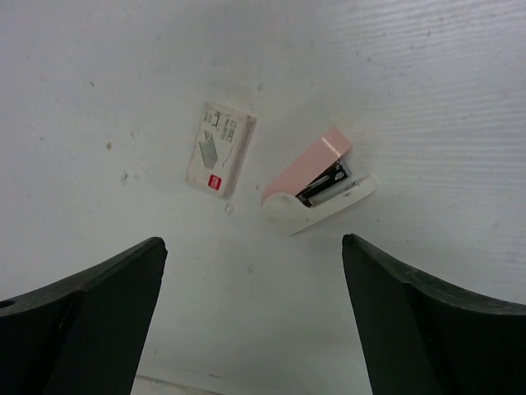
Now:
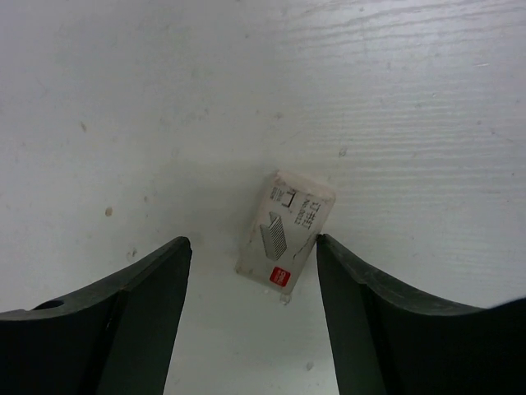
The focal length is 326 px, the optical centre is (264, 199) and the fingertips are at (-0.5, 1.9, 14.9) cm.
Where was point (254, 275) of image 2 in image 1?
[197, 182]
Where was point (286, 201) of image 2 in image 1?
[214, 121]
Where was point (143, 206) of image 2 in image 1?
[130, 139]
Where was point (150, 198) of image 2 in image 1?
[135, 133]
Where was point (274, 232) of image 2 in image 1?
[208, 146]
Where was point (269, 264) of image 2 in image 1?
[206, 172]
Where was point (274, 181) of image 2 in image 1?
[205, 107]
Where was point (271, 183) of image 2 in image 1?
[204, 108]
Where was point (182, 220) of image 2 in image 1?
[156, 148]
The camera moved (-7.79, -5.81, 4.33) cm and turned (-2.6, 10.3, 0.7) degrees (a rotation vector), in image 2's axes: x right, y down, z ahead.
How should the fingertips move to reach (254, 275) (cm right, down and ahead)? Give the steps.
Same point in image 1: (197, 182)
Lens distortion: small
Corrected for the turn = (197, 182) rotated by (2.6, -10.3, -0.7) degrees = (132, 167)
Disparity in x = 132 - 254 = -122 px
Pixels from centre = 132 - 264 = -132 px
Depth = (focal length × move right - pixels from centre × move ahead) / disparity = (326 × (-7.79) - (-132) × 4.33) / (-122) = (-2539.54 - (-571.56)) / (-122) = -1967.98 / (-122) = 16.1 cm
Right of the camera = (x - centre x) × depth / focal length = (254 - 264) × 16.1 / 326 = -0.5 cm
Down from the camera = (y - centre y) × depth / focal length = (275 - 199) × 16.1 / 326 = 3.8 cm
From the fingertips = (right, down, depth) - fingertips = (-0.5, 3.8, 16.1) - (-0.5, 1.9, 14.9) = (0.0, 1.9, 1.2) cm
Would the fingertips close on that exact spot? no
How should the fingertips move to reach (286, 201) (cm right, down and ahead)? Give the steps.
Same point in image 1: (214, 121)
Lens distortion: small
Corrected for the turn = (214, 121) rotated by (2.6, -10.3, -0.7) degrees = (149, 102)
Disparity in x = 149 - 286 = -137 px
Pixels from centre = 149 - 264 = -115 px
Depth = (focal length × move right - pixels from centre × move ahead) / disparity = (326 × (-7.79) - (-115) × 4.33) / (-137) = (-2539.54 - (-497.95)) / (-137) = -2041.59 / (-137) = 14.9 cm
Right of the camera = (x - centre x) × depth / focal length = (286 - 264) × 14.9 / 326 = 1.0 cm
Down from the camera = (y - centre y) × depth / focal length = (201 - 199) × 14.9 / 326 = 0.1 cm
From the fingertips = (right, down, depth) - fingertips = (1.0, 0.1, 14.9) - (-0.5, 1.9, 14.9) = (1.5, -1.8, 0.0) cm
Would the fingertips close on that exact spot? maybe
